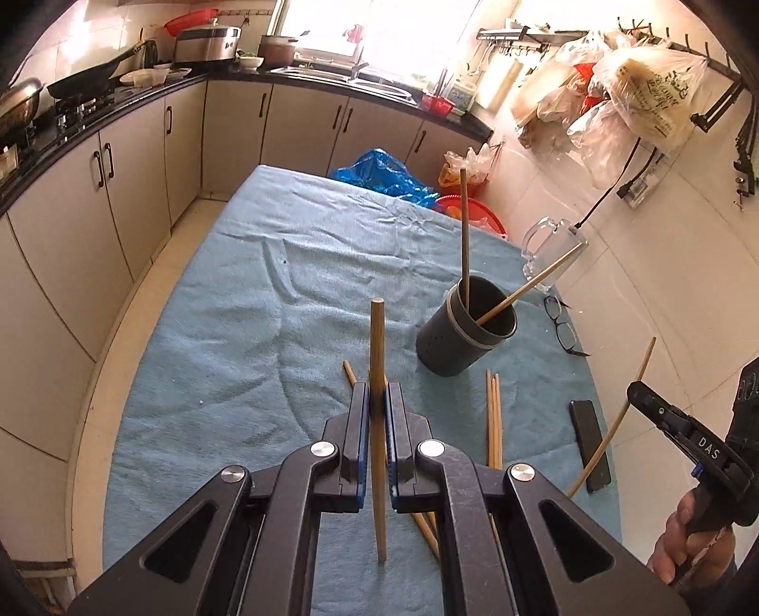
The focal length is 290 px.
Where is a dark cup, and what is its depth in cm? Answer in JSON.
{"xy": [449, 343], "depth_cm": 30.1}
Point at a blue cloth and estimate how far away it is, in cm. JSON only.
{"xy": [241, 379], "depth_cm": 25.5}
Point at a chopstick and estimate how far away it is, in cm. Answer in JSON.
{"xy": [559, 261], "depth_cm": 27.9}
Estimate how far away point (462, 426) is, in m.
0.308
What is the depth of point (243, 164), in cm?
128.2
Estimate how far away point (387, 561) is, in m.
0.192
